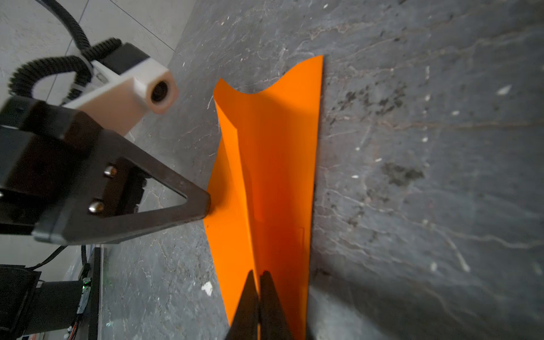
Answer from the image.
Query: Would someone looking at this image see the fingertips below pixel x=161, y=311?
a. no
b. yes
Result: a
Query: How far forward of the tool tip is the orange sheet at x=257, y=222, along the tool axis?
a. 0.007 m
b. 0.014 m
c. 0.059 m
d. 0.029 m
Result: d
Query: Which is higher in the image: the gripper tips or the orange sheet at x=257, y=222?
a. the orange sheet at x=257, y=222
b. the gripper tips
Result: a
